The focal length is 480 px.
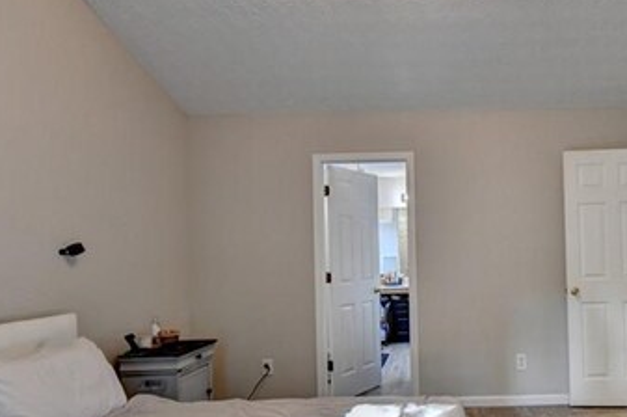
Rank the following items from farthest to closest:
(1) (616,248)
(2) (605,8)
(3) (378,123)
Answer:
1. (3) (378,123)
2. (1) (616,248)
3. (2) (605,8)

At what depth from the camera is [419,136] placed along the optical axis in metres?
3.80

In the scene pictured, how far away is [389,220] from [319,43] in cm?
444

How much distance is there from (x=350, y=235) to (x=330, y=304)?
0.63 metres

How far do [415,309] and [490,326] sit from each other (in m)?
0.61

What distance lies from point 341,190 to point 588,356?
2378 mm

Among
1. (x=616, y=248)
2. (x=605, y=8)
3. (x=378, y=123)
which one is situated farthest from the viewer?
(x=378, y=123)

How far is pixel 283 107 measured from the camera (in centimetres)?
401

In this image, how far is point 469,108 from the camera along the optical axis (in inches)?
146

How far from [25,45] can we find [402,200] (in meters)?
5.25

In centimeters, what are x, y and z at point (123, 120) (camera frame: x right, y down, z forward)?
(-115, -55, 352)

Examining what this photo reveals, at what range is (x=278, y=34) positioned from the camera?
10.8 ft

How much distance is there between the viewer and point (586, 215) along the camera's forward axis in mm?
3284

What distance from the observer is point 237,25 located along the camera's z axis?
327cm

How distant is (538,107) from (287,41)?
193 cm

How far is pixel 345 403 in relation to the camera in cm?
219

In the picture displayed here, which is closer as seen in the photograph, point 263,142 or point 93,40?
point 93,40

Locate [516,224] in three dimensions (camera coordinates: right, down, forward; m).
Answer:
(1.61, 0.12, 3.56)

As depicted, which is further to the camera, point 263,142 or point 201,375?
point 263,142

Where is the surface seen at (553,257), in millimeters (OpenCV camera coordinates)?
(1895, 384, 3470)

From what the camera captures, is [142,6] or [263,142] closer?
[142,6]

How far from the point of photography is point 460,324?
362 cm

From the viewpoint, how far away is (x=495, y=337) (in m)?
3.53
